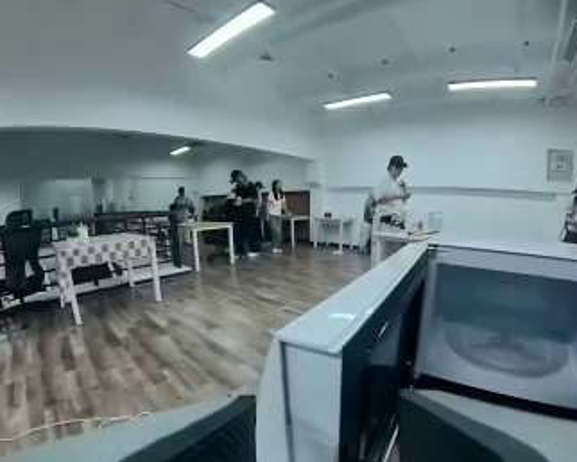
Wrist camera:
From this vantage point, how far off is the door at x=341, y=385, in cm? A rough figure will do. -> approximately 10 centimetres
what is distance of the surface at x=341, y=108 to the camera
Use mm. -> approximately 5806 millimetres
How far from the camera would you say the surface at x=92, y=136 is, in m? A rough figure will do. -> approximately 4.21 metres
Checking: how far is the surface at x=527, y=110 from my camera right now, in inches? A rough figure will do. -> approximately 137 inches
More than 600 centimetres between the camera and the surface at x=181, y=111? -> nope
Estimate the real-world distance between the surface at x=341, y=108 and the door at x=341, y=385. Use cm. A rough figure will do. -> approximately 647 centimetres
